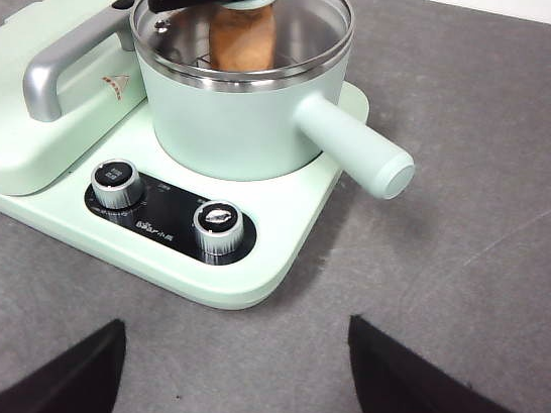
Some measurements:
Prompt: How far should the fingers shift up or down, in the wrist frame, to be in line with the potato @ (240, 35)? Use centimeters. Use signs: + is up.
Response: 7.9

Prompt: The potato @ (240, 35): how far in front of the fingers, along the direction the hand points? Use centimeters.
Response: 24.2

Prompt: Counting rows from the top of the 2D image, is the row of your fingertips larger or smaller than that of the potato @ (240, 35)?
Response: larger

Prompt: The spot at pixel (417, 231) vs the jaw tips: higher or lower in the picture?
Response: higher

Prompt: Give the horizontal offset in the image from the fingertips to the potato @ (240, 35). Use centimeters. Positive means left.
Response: -0.3

